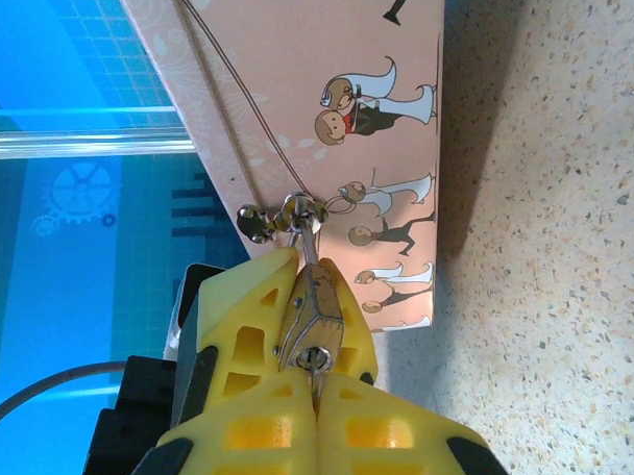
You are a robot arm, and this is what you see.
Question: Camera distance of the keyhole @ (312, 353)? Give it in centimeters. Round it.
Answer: Roughly 11 cm

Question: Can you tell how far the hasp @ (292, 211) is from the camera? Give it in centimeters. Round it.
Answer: Roughly 16 cm

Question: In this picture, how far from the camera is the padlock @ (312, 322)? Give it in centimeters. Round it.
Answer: Roughly 10 cm

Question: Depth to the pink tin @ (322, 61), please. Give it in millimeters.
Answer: Roughly 121 mm

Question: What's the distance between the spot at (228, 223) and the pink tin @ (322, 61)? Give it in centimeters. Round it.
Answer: Roughly 75 cm

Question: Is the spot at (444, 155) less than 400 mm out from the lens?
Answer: Yep

